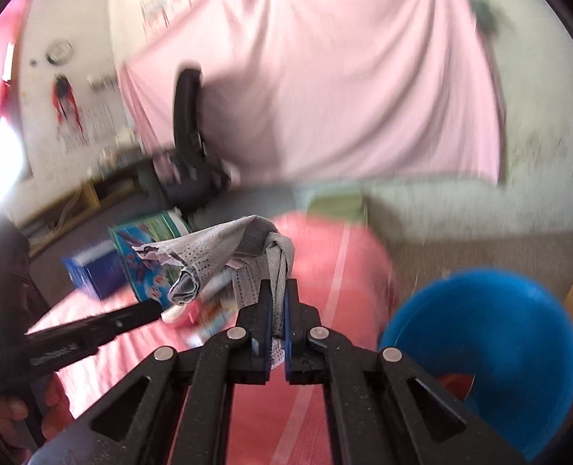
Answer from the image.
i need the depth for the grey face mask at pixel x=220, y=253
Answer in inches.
Its depth is about 5in.

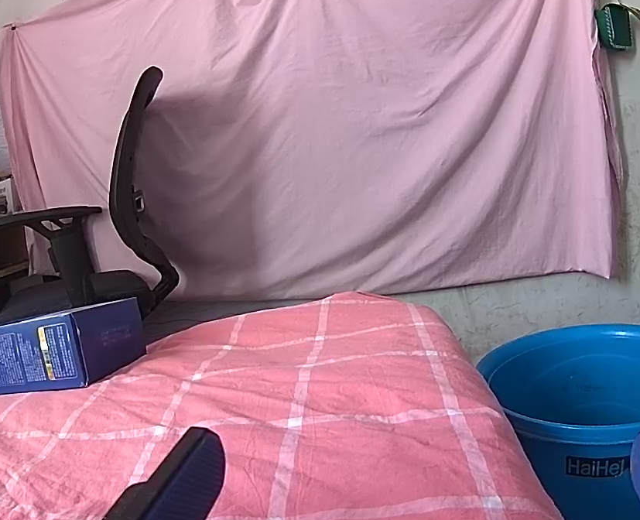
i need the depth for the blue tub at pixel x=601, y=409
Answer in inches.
Its depth is about 20in.

